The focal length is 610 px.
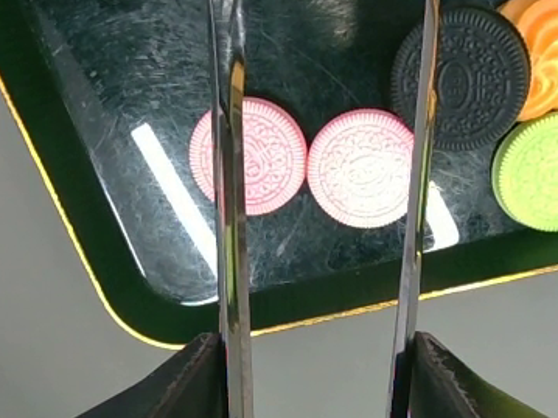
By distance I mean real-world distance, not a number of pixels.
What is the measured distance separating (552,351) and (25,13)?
0.828ft

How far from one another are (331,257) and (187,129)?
77 mm

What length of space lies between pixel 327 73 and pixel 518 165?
0.077 m

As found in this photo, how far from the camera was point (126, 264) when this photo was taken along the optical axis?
0.856 ft

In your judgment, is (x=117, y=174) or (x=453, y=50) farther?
(x=117, y=174)

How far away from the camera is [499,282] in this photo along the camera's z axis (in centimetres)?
22.3

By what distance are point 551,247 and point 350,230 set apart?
3.04 inches

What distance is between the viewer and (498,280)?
0.222 m

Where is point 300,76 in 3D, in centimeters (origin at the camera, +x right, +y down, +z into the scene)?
(0.8, -4.8, 22.9)

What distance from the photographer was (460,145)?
0.208 meters

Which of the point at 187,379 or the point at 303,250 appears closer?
the point at 187,379

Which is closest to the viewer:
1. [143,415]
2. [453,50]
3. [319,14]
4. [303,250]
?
[143,415]

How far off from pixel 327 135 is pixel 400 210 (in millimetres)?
40

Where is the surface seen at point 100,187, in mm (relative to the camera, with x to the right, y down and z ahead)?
(-73, -8, 256)

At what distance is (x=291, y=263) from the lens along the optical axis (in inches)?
10.05

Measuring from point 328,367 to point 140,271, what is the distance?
9.5cm

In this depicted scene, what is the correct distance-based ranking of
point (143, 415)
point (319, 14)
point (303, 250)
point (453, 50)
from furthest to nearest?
1. point (303, 250)
2. point (319, 14)
3. point (453, 50)
4. point (143, 415)

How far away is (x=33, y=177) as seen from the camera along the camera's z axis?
26.3cm

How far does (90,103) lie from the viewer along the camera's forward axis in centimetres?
24.6

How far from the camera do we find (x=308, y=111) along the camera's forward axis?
0.232m

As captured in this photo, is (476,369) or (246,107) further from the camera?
(476,369)

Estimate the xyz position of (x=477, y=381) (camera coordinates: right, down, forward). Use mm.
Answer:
(36, 31, 105)

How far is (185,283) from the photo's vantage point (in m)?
0.267
